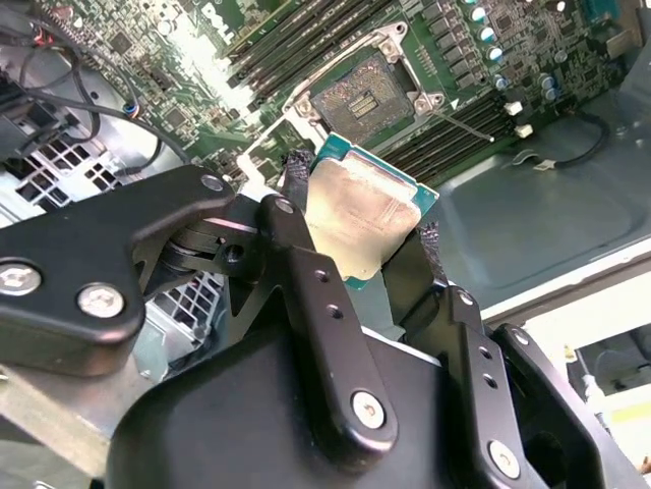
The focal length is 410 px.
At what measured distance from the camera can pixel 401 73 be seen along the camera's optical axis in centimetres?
27.9

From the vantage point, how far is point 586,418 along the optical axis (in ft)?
0.297

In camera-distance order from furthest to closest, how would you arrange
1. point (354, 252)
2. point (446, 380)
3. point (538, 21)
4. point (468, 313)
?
point (538, 21) → point (354, 252) → point (468, 313) → point (446, 380)

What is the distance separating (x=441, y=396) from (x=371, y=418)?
1.12 inches

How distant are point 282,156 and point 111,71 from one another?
135 mm

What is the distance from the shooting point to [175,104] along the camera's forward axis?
0.980 feet

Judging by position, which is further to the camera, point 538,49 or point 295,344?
point 538,49

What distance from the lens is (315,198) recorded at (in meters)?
0.140

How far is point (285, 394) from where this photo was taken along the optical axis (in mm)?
65

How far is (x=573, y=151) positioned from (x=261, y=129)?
0.218 metres

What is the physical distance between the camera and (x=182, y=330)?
325mm

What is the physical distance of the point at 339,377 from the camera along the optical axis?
6.4cm

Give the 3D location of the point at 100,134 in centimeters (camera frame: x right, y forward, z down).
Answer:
(-18.4, 32.9, -8.8)

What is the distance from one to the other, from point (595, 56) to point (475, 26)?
8.7 centimetres

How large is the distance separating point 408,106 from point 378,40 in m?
0.050

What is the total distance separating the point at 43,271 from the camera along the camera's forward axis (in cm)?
6.0

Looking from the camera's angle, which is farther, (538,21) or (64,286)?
(538,21)

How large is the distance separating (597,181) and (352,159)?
18.3 centimetres

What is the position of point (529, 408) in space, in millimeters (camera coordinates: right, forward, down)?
(51, 98, 41)

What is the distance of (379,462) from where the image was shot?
6.0 centimetres

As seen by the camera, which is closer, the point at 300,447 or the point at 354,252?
the point at 300,447

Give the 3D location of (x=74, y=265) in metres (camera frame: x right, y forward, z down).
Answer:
(-0.040, 0.064, 0.004)

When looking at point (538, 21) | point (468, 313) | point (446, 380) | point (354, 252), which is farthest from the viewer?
point (538, 21)
